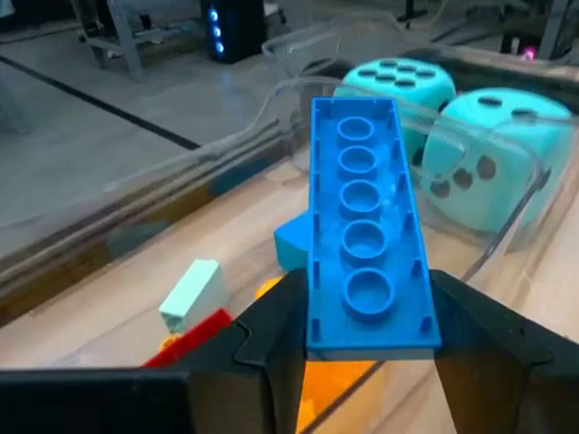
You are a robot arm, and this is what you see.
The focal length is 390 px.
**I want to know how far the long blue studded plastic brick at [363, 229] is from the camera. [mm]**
111 mm

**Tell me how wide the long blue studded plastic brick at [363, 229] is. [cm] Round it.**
3 cm

